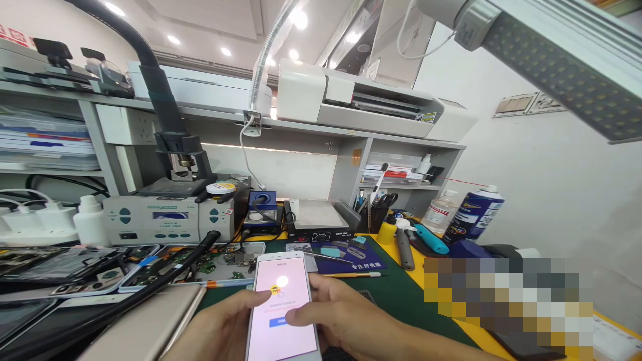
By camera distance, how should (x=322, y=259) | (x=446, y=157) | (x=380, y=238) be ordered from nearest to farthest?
(x=322, y=259) → (x=380, y=238) → (x=446, y=157)

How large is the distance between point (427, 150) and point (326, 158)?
366mm

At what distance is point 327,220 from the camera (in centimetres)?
39.3

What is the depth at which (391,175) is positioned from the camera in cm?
44.7

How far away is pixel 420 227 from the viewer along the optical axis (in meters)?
0.457

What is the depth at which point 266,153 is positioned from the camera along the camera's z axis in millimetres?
534

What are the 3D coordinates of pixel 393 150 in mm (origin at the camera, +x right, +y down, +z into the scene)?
(253, -132, 541)

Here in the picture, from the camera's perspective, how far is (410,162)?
470 mm

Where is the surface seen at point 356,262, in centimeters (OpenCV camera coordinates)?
(7.8, 22.1, 32.8)

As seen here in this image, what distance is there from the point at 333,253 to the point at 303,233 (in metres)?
0.083

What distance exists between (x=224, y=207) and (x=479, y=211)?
1.867 feet

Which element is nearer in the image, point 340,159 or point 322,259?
point 322,259

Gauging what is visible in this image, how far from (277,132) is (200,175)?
28.5 cm

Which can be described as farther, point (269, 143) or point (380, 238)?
point (269, 143)

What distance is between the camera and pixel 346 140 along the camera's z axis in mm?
514

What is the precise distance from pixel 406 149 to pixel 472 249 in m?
0.393

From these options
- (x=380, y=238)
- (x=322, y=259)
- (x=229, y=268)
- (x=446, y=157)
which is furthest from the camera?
(x=446, y=157)

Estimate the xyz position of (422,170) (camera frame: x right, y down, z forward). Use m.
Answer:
(0.363, -0.047, 0.561)

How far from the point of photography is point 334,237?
0.384 metres

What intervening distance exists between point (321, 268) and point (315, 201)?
0.271 metres

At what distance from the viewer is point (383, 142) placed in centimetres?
52.5

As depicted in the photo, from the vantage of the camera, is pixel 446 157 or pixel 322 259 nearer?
pixel 322 259

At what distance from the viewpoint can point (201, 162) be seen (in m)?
0.331
